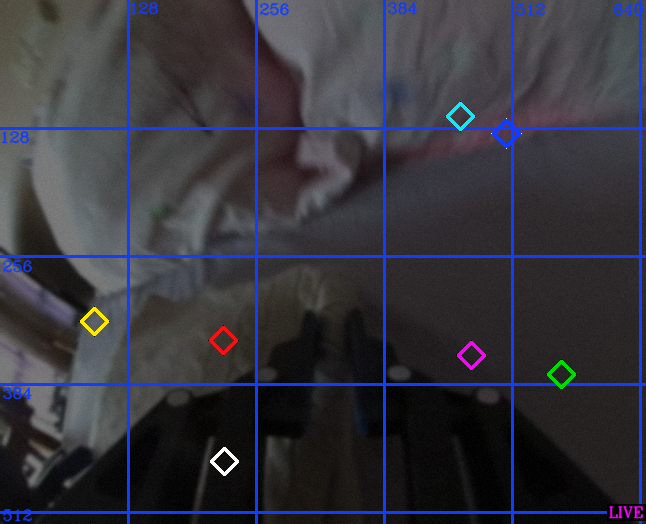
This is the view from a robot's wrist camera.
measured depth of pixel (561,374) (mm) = 87
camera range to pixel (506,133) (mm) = 154
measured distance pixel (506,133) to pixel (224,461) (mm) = 222
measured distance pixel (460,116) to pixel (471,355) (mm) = 148
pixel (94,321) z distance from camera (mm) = 475
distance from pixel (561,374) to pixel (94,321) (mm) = 723
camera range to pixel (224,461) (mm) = 48
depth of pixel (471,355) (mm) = 117
